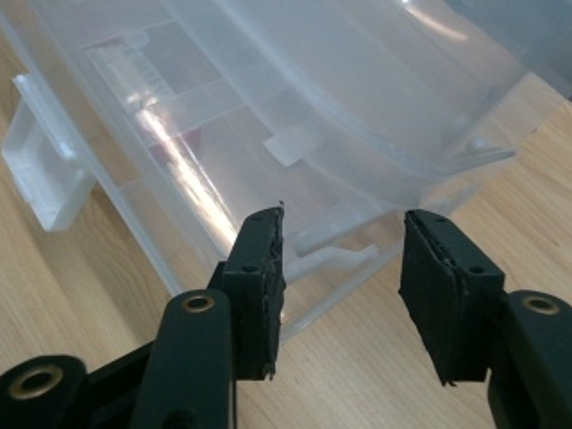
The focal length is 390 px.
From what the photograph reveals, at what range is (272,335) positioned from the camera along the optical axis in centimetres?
8.4

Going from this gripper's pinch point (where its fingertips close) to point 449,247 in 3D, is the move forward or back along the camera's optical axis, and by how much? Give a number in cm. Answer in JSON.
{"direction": "back", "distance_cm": 2.9}

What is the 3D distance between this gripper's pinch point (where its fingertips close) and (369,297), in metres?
0.182

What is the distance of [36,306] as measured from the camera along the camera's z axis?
9.74 inches

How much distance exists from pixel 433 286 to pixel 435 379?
0.214 meters

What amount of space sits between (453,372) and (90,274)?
24.6 centimetres

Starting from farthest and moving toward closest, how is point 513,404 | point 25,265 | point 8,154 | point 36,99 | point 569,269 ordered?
point 569,269 → point 25,265 → point 8,154 → point 36,99 → point 513,404

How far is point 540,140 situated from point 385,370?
0.974 ft

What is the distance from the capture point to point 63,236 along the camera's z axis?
0.269 meters

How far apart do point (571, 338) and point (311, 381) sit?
21.1 cm

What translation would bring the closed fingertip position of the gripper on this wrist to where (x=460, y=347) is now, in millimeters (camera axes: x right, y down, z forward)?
(18, 17, -39)

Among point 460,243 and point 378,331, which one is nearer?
point 460,243

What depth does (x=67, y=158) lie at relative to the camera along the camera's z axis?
0.186 metres

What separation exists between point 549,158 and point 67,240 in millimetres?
433

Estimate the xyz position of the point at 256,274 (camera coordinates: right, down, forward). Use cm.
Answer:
(-0.6, 1.2, 7.8)

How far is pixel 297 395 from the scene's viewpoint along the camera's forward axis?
243mm

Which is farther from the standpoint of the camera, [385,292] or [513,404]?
[385,292]

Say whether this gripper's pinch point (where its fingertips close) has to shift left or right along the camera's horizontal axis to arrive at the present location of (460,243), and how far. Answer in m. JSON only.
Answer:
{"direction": "right", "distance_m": 0.023}

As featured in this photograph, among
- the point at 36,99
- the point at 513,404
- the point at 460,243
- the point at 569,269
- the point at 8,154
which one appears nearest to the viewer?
the point at 513,404

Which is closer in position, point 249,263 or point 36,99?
point 249,263

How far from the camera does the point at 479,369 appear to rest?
0.074m

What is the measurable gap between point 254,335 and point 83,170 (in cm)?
15.2

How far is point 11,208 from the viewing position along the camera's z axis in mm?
275

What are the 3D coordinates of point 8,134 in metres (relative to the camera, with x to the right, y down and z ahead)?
(-0.158, -0.045, 0.229)

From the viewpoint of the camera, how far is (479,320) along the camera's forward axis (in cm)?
7.2

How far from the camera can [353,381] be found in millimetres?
251

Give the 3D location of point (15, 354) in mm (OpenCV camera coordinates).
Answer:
(-157, 82, 234)
